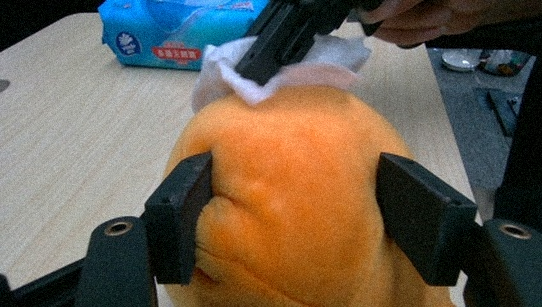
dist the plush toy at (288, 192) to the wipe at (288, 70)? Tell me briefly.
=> Close to 6.6cm.
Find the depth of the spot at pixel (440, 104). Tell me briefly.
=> Close to 25.4cm.
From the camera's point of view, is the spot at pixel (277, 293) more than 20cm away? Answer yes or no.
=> No.
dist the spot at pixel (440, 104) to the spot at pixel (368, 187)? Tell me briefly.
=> Straight line: 21.3cm.
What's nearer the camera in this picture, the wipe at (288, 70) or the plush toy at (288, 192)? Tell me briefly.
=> The plush toy is nearer.
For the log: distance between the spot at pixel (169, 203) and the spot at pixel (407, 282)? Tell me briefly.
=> Around 7.3cm.
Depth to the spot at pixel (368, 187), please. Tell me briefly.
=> Maybe 9.0cm.
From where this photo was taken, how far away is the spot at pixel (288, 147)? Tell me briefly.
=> About 8.5cm from the camera.
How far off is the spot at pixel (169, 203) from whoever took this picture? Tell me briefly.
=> Looks like 6.6cm.
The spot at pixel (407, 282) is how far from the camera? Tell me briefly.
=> Its depth is about 8.3cm.
